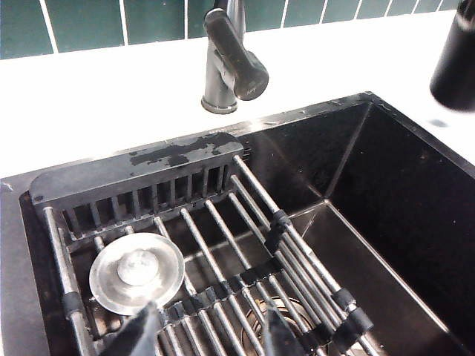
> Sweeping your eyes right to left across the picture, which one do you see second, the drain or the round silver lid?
The round silver lid
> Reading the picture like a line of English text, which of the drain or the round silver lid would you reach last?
The drain
